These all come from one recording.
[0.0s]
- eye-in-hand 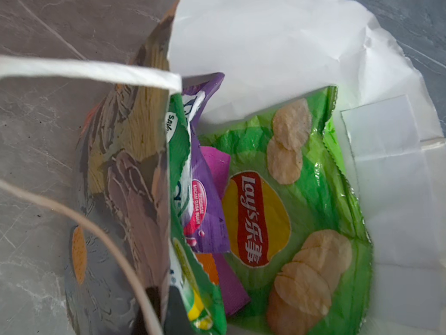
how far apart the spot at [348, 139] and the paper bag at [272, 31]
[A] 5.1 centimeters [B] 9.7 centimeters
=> B
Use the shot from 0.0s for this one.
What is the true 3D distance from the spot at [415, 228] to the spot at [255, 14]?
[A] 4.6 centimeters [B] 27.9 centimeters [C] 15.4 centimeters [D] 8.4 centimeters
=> C
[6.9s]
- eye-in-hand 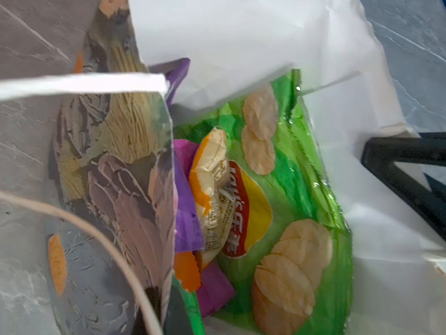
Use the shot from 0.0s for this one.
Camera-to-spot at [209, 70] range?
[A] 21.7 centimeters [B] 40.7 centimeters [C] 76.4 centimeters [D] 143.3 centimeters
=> A
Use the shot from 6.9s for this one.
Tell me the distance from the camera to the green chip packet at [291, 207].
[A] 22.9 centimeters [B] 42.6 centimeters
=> A
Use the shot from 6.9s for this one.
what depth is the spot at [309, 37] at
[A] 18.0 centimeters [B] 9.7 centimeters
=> A
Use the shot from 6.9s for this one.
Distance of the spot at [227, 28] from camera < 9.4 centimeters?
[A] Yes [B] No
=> B
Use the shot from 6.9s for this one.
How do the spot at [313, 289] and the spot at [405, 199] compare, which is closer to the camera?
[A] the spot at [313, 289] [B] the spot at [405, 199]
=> B
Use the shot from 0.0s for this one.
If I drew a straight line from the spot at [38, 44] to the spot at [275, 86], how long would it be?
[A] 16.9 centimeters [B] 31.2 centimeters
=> B
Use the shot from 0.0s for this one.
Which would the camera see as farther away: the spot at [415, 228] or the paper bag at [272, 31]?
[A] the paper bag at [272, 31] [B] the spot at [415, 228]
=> B
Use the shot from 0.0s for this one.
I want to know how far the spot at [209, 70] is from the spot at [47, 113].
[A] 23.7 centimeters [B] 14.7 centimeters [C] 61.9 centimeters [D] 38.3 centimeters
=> A
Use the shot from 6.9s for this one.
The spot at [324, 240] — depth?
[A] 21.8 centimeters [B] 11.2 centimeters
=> A
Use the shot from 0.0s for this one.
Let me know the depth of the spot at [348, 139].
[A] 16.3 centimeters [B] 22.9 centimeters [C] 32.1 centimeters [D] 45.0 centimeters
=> B
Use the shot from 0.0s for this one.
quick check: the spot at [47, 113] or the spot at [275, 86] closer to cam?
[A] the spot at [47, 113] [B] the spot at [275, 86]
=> B
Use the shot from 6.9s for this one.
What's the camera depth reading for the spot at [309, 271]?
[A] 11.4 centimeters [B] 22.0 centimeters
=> B
